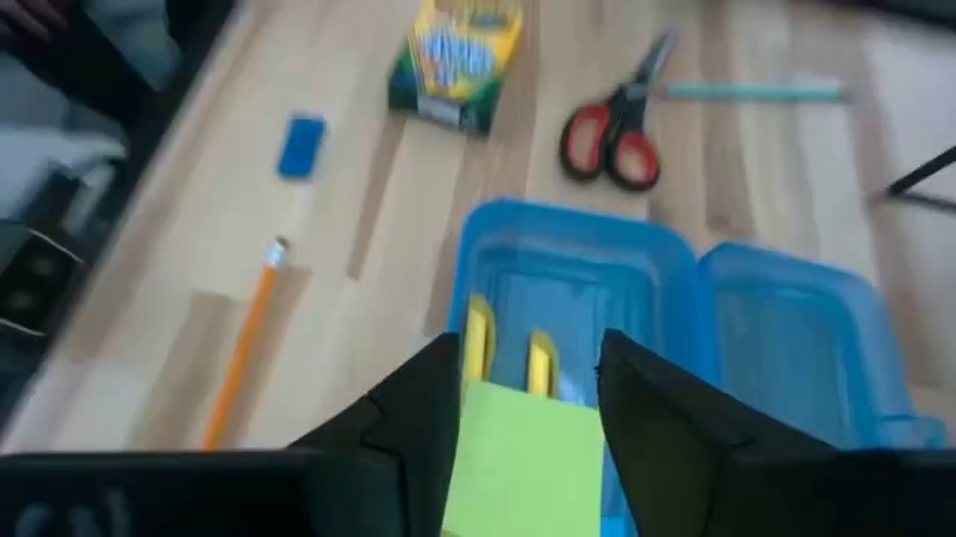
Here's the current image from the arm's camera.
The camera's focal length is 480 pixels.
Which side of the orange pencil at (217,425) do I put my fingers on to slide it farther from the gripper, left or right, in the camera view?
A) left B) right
B
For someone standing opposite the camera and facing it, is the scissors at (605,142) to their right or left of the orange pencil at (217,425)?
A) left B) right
A
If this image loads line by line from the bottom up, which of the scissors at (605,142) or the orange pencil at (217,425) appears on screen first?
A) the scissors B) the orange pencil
B
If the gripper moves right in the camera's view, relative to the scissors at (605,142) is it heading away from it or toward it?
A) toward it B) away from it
A
